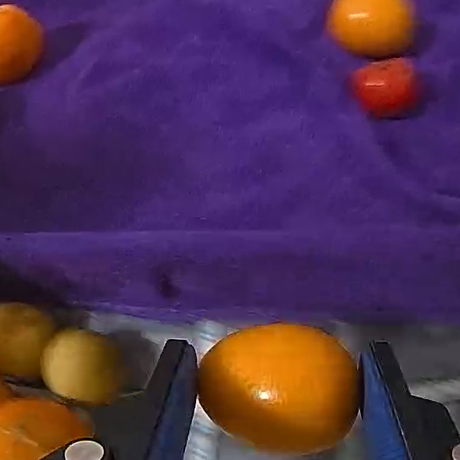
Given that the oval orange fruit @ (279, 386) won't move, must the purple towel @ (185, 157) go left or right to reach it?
right
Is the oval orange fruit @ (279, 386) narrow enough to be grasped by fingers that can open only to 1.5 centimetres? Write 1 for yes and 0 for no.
0
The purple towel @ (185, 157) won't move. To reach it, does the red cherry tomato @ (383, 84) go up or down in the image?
down
